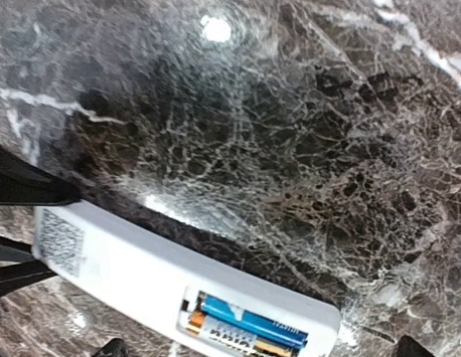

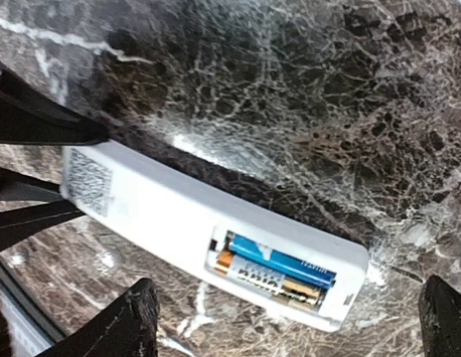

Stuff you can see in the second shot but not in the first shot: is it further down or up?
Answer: down
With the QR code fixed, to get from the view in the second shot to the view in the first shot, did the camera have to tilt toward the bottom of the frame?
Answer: no
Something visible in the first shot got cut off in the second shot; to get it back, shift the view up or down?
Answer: up
